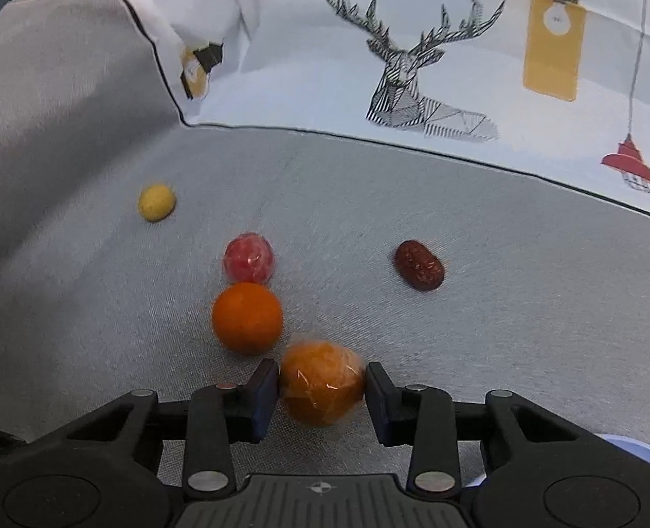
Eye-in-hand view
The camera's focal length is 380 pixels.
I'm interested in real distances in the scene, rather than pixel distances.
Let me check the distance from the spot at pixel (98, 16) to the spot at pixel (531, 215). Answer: Estimated: 37.0 centimeters.
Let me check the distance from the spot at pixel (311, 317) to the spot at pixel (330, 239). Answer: Estimated: 5.7 centimeters.
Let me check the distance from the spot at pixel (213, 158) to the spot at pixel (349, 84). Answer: Estimated: 16.0 centimeters.
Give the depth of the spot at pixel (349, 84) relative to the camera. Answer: 36.1 centimeters from the camera.
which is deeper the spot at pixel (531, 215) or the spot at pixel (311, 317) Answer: Probably the spot at pixel (531, 215).
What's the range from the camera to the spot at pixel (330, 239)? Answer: Somewhere near 24.4 centimeters.
